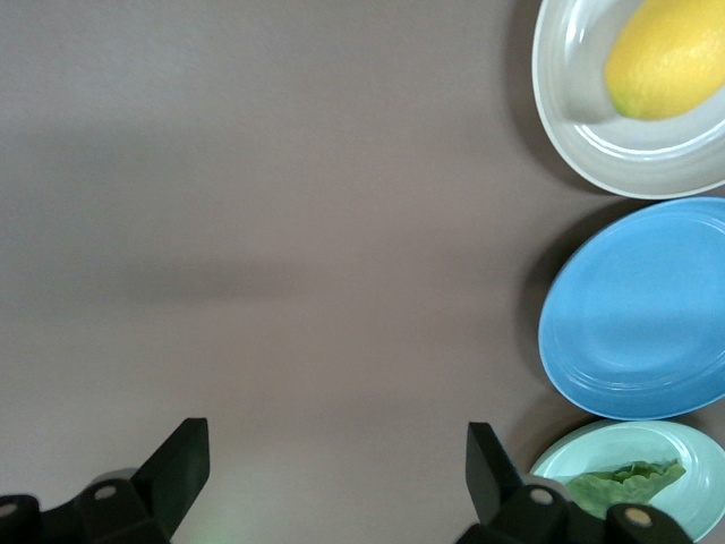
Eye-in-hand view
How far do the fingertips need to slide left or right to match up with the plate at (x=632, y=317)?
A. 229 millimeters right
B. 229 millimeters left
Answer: A
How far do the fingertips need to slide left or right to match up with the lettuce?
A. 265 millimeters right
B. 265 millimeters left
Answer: A
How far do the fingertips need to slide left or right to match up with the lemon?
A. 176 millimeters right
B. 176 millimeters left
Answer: A
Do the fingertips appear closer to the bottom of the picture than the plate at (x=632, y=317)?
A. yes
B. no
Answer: A
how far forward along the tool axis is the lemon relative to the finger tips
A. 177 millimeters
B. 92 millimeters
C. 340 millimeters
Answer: B
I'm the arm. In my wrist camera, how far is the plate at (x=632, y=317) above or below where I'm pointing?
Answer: 11 millimeters up.
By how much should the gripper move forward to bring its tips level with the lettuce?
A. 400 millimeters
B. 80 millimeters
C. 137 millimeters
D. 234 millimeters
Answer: D
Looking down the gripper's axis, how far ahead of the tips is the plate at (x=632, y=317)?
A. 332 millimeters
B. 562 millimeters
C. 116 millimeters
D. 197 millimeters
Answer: D
